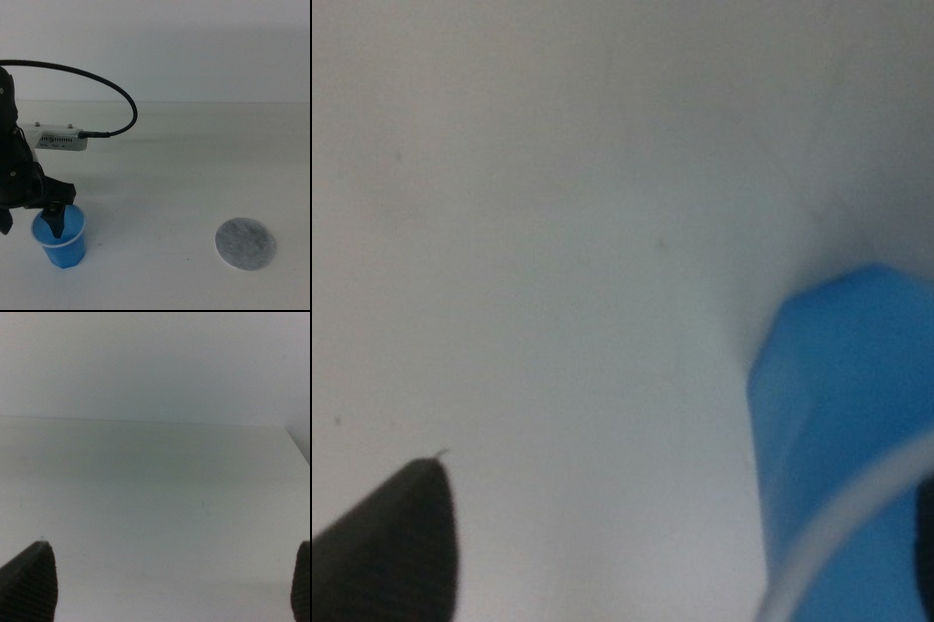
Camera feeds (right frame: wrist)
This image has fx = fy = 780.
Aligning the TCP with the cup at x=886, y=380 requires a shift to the right.
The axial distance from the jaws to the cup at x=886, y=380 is 3 cm.
